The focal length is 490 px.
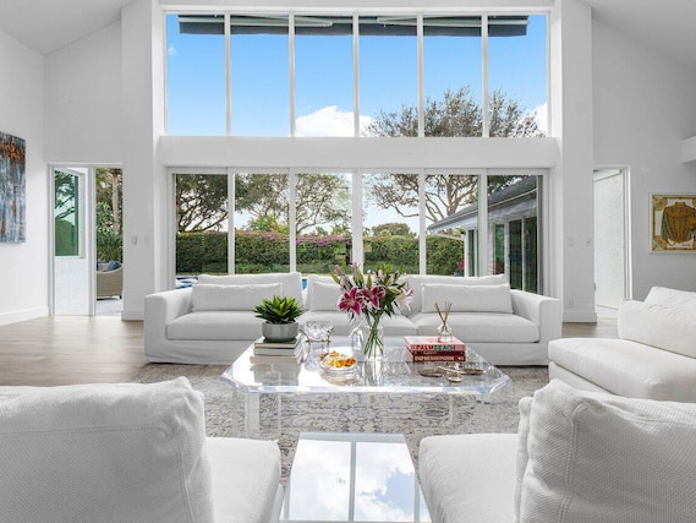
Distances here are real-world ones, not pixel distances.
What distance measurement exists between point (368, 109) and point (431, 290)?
3.84 meters

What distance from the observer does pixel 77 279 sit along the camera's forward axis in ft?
24.2

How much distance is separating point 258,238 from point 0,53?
3970 millimetres

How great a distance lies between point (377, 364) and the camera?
2.70m

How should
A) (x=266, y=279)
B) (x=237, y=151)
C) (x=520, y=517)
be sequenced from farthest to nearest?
(x=237, y=151), (x=266, y=279), (x=520, y=517)

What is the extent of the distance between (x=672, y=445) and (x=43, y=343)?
5.73m

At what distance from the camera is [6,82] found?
6421 millimetres

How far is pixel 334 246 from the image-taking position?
7.13m

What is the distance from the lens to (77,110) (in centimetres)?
713

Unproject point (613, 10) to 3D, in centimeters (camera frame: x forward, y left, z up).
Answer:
(648, -353, 333)

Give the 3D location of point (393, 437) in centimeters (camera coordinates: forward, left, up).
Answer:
(199, -18, -71)

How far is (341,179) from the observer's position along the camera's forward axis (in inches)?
280

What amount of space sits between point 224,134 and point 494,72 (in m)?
4.05

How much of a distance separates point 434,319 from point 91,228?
5.62 metres

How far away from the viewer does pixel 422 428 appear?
8.68ft

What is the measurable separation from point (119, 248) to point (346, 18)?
15.6 feet

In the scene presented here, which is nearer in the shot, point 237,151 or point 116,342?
point 116,342

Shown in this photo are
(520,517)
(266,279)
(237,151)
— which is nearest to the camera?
(520,517)

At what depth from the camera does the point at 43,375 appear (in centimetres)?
380

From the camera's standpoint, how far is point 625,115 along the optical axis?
22.8ft

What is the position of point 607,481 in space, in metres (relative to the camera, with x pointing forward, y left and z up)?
(0.61, -0.33, -0.28)

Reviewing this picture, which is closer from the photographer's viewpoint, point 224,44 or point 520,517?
point 520,517
